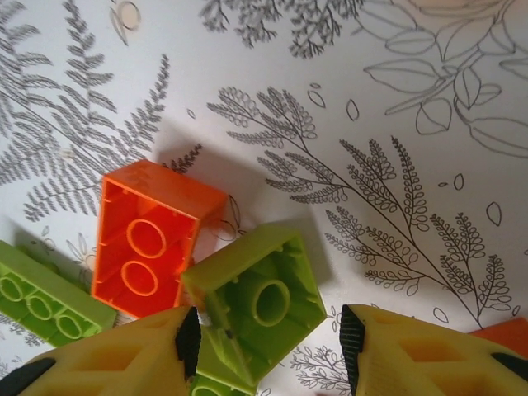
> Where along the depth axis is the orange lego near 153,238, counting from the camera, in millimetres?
99 mm
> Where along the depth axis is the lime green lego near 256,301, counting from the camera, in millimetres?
87 mm
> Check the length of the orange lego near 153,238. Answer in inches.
2.0 in
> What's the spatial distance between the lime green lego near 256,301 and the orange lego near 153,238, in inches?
1.5 in
